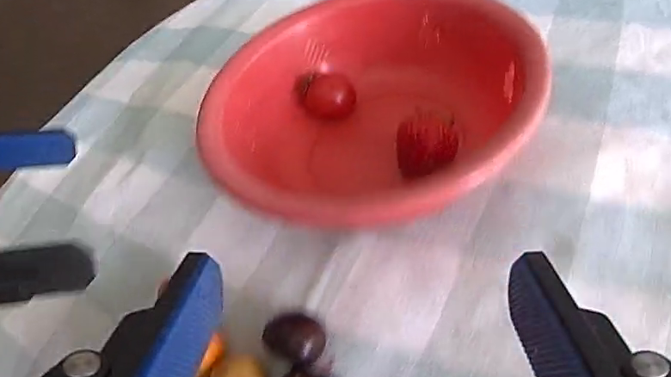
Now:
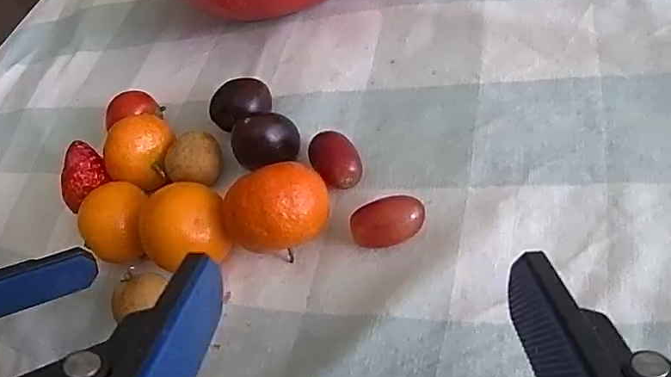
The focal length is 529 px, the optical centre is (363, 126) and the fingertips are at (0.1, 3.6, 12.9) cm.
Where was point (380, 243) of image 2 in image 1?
out of view
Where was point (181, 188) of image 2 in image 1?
out of view
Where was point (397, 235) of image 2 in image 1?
out of view
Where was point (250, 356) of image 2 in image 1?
out of view
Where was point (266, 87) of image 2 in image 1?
[322, 323]
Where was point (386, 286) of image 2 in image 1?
out of view
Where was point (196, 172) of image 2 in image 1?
out of view
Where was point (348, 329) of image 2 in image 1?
out of view
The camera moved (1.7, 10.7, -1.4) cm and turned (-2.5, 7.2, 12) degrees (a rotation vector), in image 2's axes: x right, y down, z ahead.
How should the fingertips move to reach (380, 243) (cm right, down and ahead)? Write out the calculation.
In image 1: out of view, so can't triangulate
Depth by eye ≈ 18.6 cm
Right of the camera = (x - centre x) × depth / focal length = (380 - 363) × 18.6 / 529 = 0.6 cm
Down from the camera = (y - centre y) × depth / focal length = (243 - 126) × 18.6 / 529 = 4.1 cm
From the fingertips = (right, down, depth) - fingertips = (0.6, 4.1, 18.6) - (0.1, 3.6, 12.9) = (0.5, 0.5, 5.7) cm
Would the fingertips close on that exact spot? no
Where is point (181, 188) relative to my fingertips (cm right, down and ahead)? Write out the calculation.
In image 1: out of view, so can't triangulate
Depth by eye ≈ 19.9 cm
Right of the camera ≈ -7.2 cm
Down from the camera ≈ 2.4 cm
From the fingertips = (right, down, depth) - fingertips = (-7.2, 2.4, 19.9) - (0.1, 3.6, 12.9) = (-7.3, -1.2, 7.0) cm
Would the fingertips close on that exact spot? no
